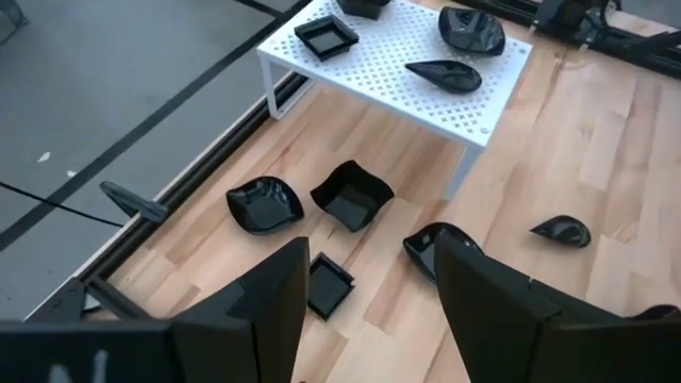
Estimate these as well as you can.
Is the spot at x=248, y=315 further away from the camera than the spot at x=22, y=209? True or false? false
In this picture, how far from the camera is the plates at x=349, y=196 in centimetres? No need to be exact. Approximately 48 cm.
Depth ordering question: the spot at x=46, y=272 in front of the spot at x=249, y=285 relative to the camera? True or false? false
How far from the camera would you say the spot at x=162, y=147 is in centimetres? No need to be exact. Approximately 154 cm.
